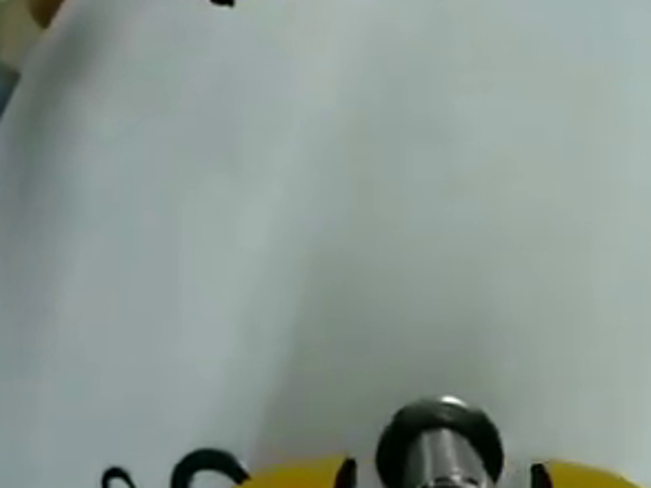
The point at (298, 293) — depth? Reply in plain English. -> The point at (298, 293) sits 15.0 cm from the camera.
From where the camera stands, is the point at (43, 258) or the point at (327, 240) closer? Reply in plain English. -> Measured from the camera, the closer of the point at (43, 258) and the point at (327, 240) is the point at (327, 240).
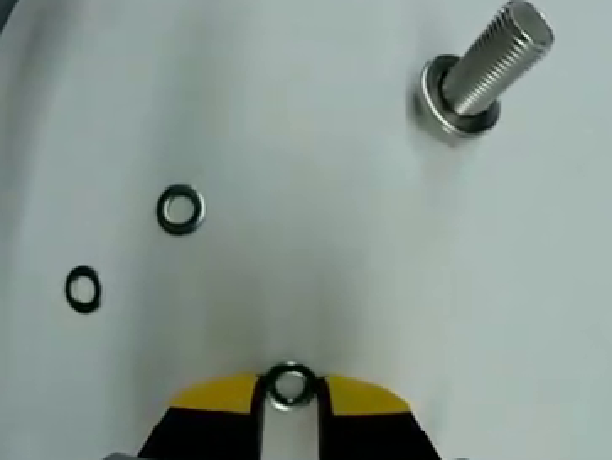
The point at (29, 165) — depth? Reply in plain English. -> The point at (29, 165) sits 12.4 cm from the camera.
